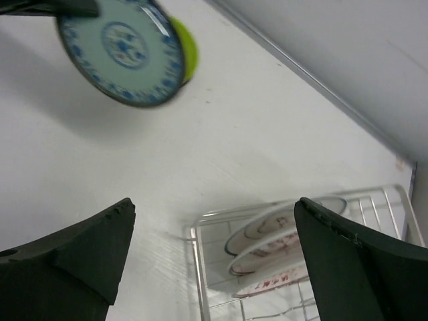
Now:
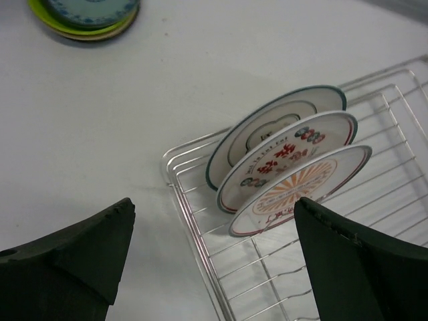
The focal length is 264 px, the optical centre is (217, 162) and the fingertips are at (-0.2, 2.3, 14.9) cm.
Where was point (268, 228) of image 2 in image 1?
[256, 293]
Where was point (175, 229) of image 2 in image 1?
[185, 276]
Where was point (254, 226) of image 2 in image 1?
[248, 290]
